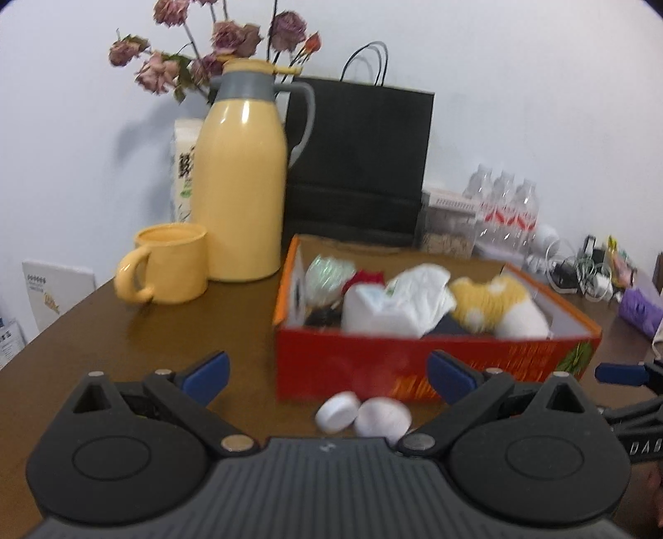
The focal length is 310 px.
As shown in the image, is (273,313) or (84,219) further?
(84,219)

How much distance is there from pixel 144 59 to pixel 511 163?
0.920m

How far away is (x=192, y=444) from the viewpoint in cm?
5.5

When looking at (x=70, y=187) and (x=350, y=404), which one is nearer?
(x=350, y=404)

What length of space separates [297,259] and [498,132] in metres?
0.565

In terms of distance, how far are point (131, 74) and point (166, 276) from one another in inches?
24.12

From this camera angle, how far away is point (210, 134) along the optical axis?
358 mm

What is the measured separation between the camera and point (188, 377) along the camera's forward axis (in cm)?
10.0

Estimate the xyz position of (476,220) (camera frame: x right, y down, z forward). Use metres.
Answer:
(0.264, -0.100, 0.504)

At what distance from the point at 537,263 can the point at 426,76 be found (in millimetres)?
507

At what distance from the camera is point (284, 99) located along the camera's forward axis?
551 millimetres

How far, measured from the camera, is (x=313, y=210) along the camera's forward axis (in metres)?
0.543

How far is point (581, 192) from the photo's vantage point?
0.607 meters

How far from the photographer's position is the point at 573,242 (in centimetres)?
65.9

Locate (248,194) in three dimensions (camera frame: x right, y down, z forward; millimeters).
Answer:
(-106, -108, 389)

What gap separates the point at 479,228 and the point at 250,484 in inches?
26.39

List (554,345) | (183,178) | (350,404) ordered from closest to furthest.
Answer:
(350,404) < (554,345) < (183,178)

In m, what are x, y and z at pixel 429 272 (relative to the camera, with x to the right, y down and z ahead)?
(0.105, -0.004, 0.313)

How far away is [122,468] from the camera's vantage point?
0.042 meters

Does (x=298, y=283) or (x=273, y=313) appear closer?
(x=298, y=283)

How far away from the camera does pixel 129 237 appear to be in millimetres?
680

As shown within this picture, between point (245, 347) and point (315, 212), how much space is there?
1.046 ft

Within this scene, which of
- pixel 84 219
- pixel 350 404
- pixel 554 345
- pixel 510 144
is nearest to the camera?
pixel 350 404
